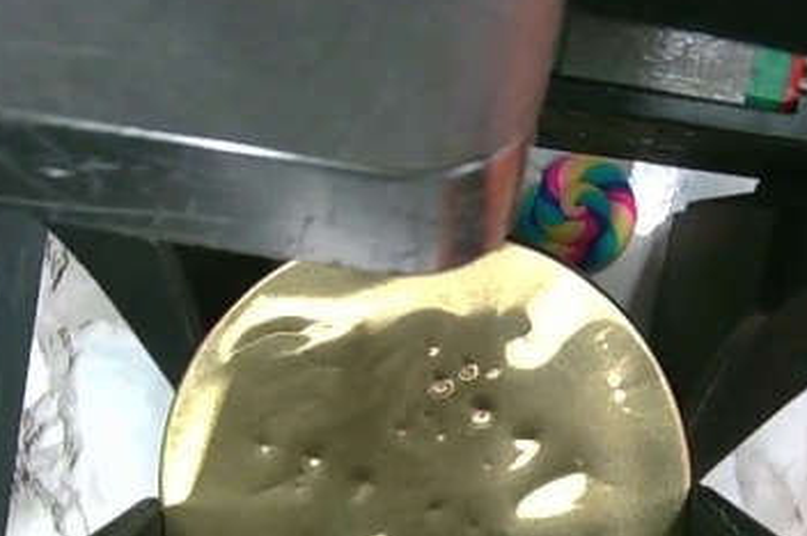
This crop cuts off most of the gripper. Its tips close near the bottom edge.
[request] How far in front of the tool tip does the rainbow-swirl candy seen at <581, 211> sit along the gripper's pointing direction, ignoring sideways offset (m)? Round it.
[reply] 0.07 m
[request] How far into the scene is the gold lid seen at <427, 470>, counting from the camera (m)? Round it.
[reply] 0.14 m
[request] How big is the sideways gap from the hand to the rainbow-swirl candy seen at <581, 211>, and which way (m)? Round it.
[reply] 0.03 m to the right
